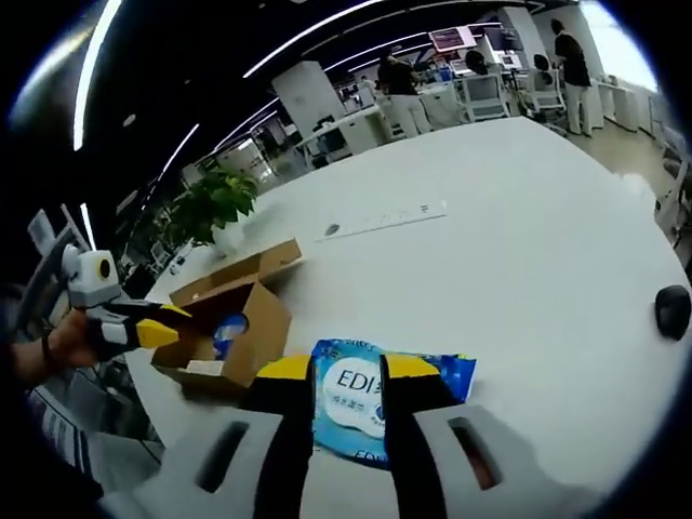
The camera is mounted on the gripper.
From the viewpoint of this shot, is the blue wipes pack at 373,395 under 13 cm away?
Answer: No.
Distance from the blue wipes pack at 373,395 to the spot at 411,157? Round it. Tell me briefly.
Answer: Roughly 66 cm.
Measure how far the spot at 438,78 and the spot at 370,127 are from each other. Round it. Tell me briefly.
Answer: Around 285 cm, point to point.
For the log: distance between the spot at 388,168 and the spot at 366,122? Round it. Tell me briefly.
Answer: They're about 244 cm apart.
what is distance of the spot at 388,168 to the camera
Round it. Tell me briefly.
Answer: Somewhere near 66 cm.
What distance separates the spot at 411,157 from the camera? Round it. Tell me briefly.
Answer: 65 cm or so.
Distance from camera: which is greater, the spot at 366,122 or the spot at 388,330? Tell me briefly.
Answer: The spot at 366,122 is more distant.
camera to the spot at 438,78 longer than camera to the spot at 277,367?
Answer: Yes.
